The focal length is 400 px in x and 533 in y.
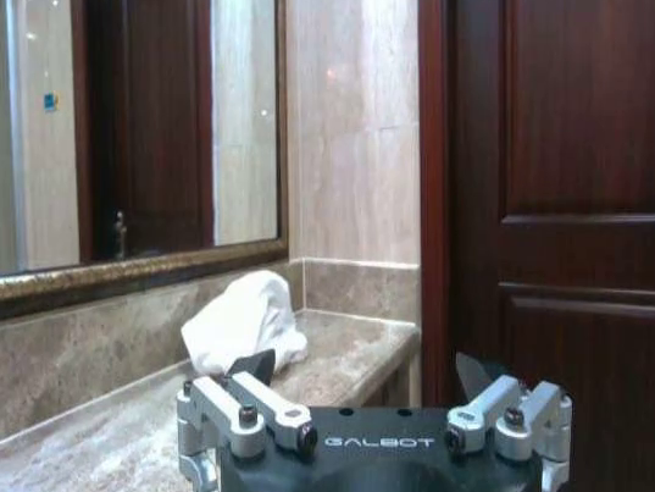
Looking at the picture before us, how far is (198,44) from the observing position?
141.9cm

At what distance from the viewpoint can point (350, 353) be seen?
0.896m

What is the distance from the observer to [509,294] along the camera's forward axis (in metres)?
1.075

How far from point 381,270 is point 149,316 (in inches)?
23.82

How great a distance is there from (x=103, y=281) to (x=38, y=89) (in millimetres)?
1626

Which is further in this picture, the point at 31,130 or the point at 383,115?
the point at 31,130

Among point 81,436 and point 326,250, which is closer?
point 81,436

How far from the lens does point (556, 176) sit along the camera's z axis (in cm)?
100.4

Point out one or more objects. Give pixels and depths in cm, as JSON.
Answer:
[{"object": "towel", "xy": [244, 322], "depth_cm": 76.8}]

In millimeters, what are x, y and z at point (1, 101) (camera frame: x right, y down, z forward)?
(-1585, -528, 1999)

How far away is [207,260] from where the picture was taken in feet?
2.930

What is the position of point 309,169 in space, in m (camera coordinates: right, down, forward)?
(-0.055, -0.181, 1.247)

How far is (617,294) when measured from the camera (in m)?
0.952

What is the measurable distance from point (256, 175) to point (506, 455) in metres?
1.278

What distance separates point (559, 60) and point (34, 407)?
1.224 m

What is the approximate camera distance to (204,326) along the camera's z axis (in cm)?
80.0

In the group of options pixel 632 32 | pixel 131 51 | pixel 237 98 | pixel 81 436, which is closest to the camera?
pixel 81 436

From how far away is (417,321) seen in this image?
42.62 inches
